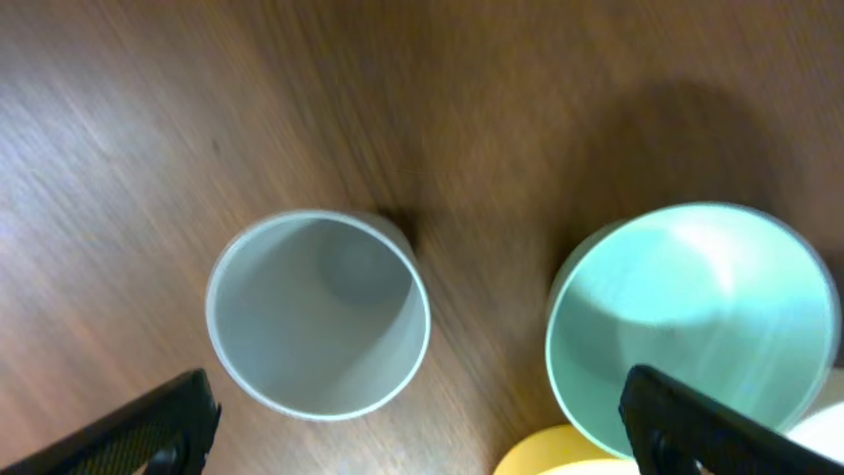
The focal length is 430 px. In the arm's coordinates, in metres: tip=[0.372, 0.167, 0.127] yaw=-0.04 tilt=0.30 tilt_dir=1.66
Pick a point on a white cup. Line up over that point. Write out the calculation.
White cup: at (318, 310)
Going straight down, the gripper lands at: (432, 260)
Error right in the picture ≈ -0.057 m
Error up in the picture ≈ -0.023 m
Picture right, in the arm's axes = (cos(yaw), sin(yaw)) = (cos(-0.04), sin(-0.04)) = (0.999, -0.040)
Picture up, in the arm's axes = (-sin(yaw), cos(yaw)) = (0.040, 0.999)
Move = error right × picture right + error up × picture up = -0.057 × (0.999, -0.040) + (-0.023) × (0.040, 0.999) = (-0.058, -0.021) m
Goal = tip + move = (0.372, 0.167) + (-0.058, -0.021) = (0.314, 0.146) m
Distance to move = √((-0.058)² + (-0.021)²) = 0.062 m
Already lined up (within 0.02 m)? 0.062 ≥ 0.02, so no
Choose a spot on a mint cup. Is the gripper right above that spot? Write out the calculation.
Mint cup: at (693, 290)
Going straight down, the gripper lands at: (432, 260)
Error right in the picture ≈ 0.139 m
Error up in the picture ≈ -0.014 m
Picture right, in the arm's axes = (cos(yaw), sin(yaw)) = (cos(-0.04), sin(-0.04)) = (0.999, -0.040)
Picture up, in the arm's axes = (-sin(yaw), cos(yaw)) = (0.040, 0.999)
Move = error right × picture right + error up × picture up = 0.139 × (0.999, -0.040) + (-0.014) × (0.040, 0.999) = (0.138, -0.020) m
Goal = tip + move = (0.372, 0.167) + (0.138, -0.020) = (0.510, 0.147) m
Distance to move = √(0.138² + (-0.020)²) = 0.139 m
Lined up (within 0.02 m)? 0.139 ≥ 0.02, so no
